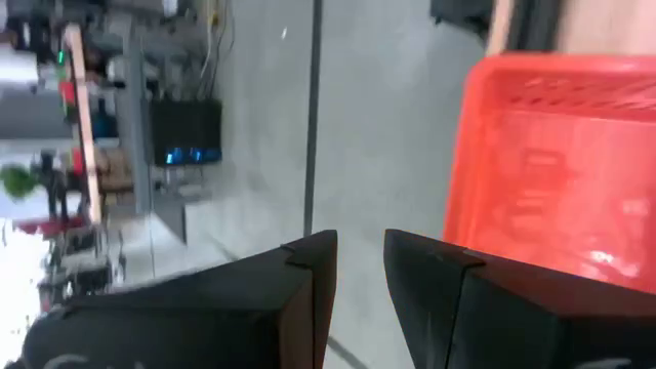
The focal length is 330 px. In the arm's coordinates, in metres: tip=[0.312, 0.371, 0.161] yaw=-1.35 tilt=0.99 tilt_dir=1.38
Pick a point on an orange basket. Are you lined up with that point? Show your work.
Orange basket: at (551, 209)
Where the gripper would land, going straight down: (554, 217)
Error right in the image ≈ -0.001 m
Error up in the image ≈ 0.004 m
Image right, in the arm's axes = (cos(yaw), sin(yaw)) = (cos(-1.35), sin(-1.35)) = (0.219, -0.976)
Image up, in the arm's axes = (-sin(yaw), cos(yaw)) = (0.976, 0.219)
Move = error right × image right + error up × image up = -0.001 × (0.219, -0.976) + 0.004 × (0.976, 0.219) = (0.004, 0.002) m
Goal = tip + move = (0.312, 0.371) + (0.004, 0.002) = (0.316, 0.373) m
Length of the move = √(0.004² + 0.002²) = 0.004 m
Lined up (within 0.02 m)? 0.004 < 0.02, so yes
